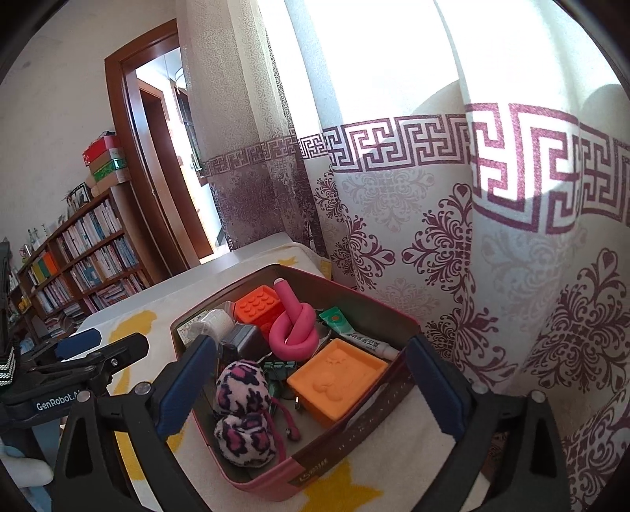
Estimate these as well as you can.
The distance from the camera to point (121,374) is 11.1 inches.
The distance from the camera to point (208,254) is 104.1 inches.
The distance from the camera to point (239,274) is 19.1 inches.
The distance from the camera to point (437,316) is 11.5 inches.
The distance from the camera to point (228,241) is 28.7 inches.
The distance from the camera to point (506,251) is 3.1 inches.
